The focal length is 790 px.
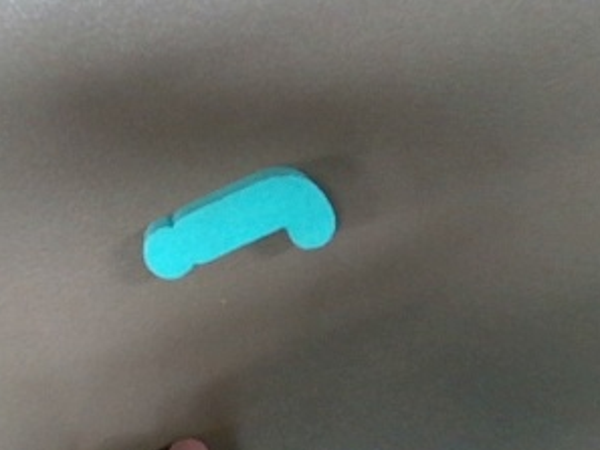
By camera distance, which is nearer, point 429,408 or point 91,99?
point 91,99

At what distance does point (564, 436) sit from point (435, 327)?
0.037 metres

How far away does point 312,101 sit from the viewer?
138 millimetres

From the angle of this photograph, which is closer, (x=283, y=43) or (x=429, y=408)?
(x=283, y=43)

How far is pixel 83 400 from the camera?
14.6 cm

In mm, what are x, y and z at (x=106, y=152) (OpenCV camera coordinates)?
(-34, -13, 134)

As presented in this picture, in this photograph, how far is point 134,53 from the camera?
13.1cm

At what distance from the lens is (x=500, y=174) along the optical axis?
147mm

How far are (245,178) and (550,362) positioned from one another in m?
0.071

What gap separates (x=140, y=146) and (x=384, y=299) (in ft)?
0.176

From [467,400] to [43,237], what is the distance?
0.088 m

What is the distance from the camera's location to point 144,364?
0.146m

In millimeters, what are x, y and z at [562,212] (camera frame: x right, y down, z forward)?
(47, -2, 151)

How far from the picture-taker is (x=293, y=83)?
0.447 feet

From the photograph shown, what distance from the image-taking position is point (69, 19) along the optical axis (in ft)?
0.417

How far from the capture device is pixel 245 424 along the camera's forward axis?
15.3 cm

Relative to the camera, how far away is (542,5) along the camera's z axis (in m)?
0.140

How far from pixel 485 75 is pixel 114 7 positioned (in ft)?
0.213

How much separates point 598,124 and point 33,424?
119 millimetres

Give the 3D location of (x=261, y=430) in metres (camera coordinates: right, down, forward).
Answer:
(-0.008, 0.041, 0.154)
